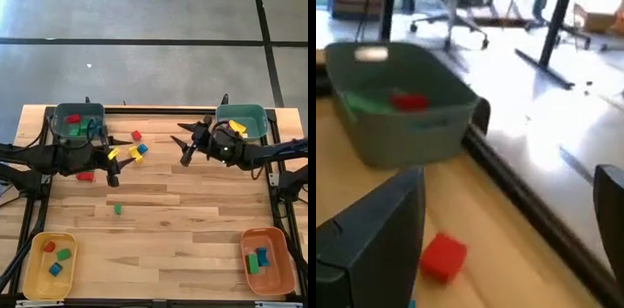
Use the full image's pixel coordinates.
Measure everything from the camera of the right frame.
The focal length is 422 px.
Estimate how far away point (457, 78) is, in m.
0.530
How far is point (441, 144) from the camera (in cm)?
47.7
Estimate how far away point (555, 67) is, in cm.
339.4
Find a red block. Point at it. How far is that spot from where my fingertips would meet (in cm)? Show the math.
Where the fingertips would meet: at (515, 181), depth ≈ 10.9 cm
Red block: at (445, 255), depth ≈ 34.5 cm
Ahead = object depth - fingertip depth = 34.5 - 10.9 = 23.6 cm
Right of the fingertips ≈ -3.5 cm
Down from the fingertips ≈ 10.1 cm
Total distance = √(ahead² + right² + down²) = √(23.6² + (-3.5)² + 10.1²) = 25.9 cm
